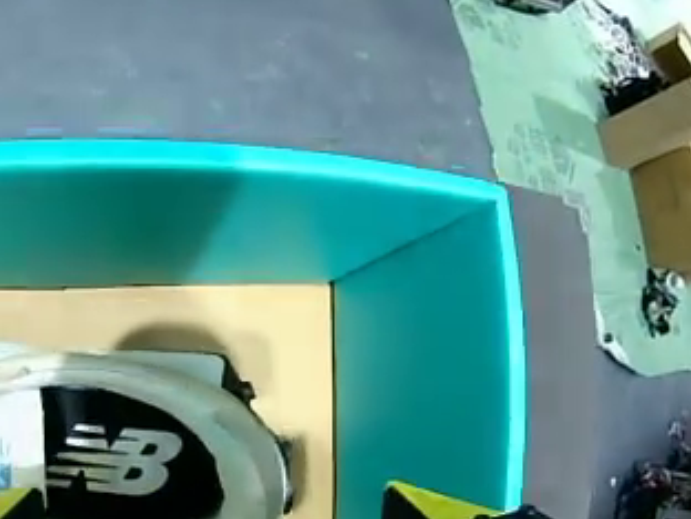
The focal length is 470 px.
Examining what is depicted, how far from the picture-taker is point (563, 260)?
385 mm

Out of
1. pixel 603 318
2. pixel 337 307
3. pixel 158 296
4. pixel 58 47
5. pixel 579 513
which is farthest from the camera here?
pixel 603 318

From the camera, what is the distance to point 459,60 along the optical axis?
1.536 metres

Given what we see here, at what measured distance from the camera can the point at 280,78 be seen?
1186 millimetres

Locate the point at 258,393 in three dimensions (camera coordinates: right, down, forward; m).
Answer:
(-0.045, 0.070, 0.236)

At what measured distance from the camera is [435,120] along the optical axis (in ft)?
4.585

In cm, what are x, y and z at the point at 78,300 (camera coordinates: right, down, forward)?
(-13.0, 1.8, 20.3)

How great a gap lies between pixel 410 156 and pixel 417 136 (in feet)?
0.262

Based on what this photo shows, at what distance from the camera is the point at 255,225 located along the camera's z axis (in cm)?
15.4

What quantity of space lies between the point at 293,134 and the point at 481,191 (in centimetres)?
106.7

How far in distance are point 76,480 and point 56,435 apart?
0.066 feet

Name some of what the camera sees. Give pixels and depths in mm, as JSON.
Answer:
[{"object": "shoebox", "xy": [426, 369], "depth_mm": 182}, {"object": "shoe", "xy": [5, 458], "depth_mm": 110}]

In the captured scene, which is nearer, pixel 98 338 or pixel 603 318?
pixel 98 338

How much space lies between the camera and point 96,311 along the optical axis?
0.206 m

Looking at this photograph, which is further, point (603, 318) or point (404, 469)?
point (603, 318)

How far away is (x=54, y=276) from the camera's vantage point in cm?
17.8

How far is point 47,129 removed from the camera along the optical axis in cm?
89.1

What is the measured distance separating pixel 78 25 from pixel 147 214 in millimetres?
1205
